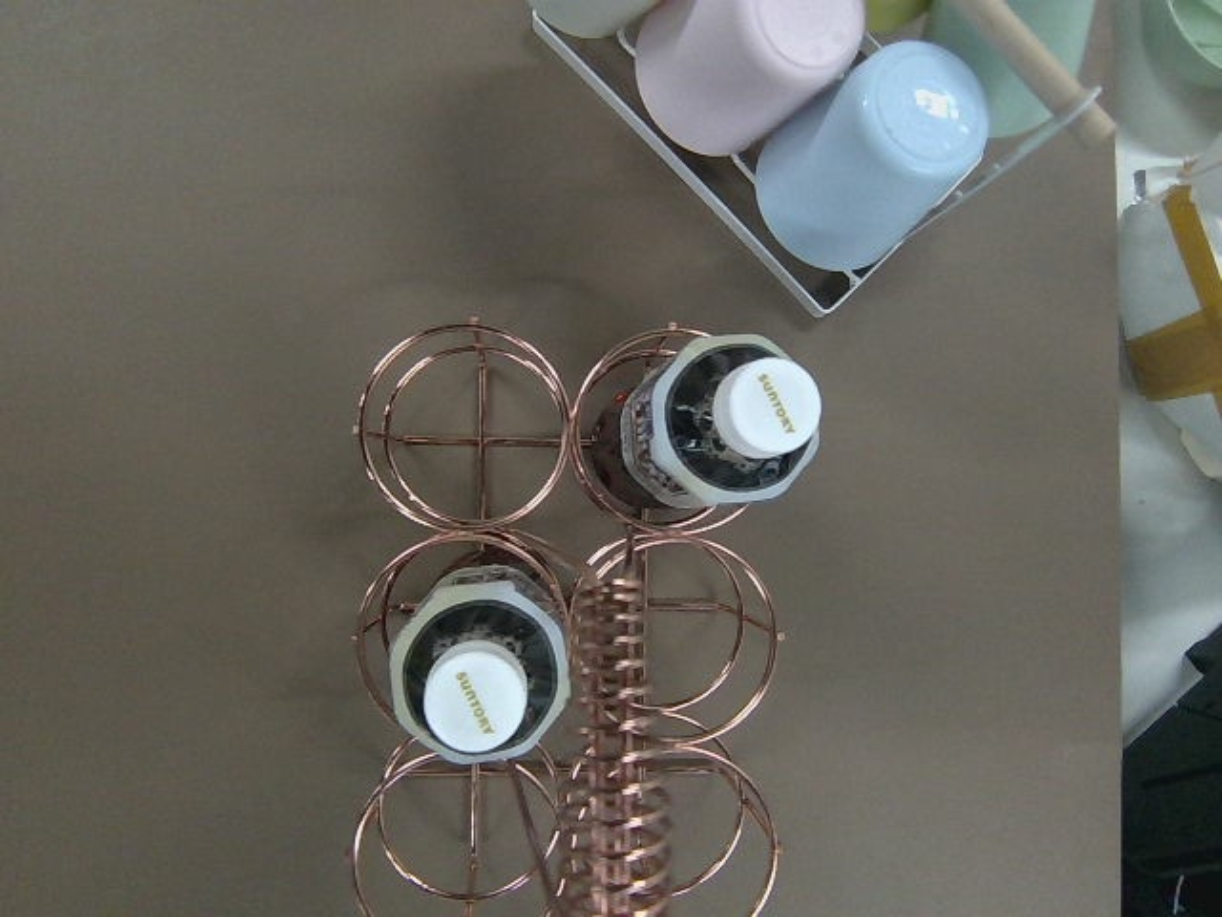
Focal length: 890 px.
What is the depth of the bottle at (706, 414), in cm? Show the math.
Actual span: about 6.0 cm
Endpoints: (706, 337), (706, 505)
Span in the image = 505 - 337 = 168 px
Depth = focal length * actual span / span in the image = 890 * 6.0 / 168 = 31.8 cm
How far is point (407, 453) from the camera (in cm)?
45.6
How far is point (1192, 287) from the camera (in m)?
0.510
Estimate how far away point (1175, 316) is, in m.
0.528
